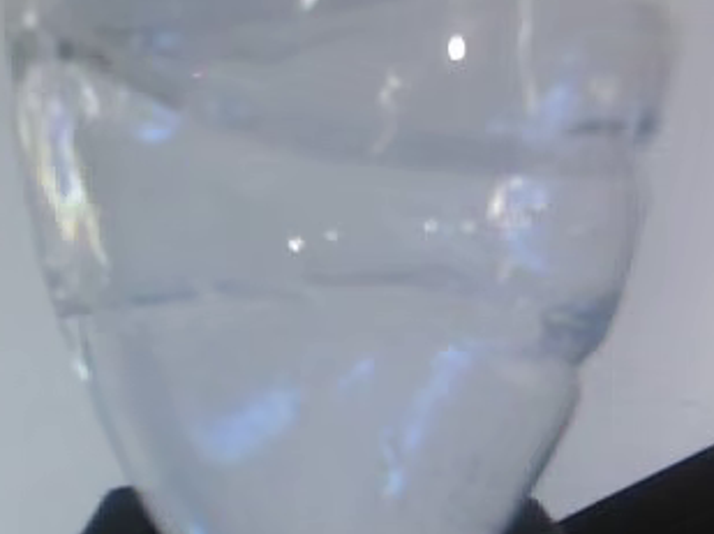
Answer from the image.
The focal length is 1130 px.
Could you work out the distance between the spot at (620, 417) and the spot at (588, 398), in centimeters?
1.3 cm
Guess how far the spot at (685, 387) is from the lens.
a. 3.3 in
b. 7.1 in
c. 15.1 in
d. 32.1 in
c
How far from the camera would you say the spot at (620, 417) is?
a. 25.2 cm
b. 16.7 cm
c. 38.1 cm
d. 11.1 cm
c
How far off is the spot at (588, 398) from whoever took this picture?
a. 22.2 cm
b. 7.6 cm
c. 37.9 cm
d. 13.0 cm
c
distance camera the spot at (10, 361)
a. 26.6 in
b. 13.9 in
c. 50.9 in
b
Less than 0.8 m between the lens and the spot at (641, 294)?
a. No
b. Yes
b
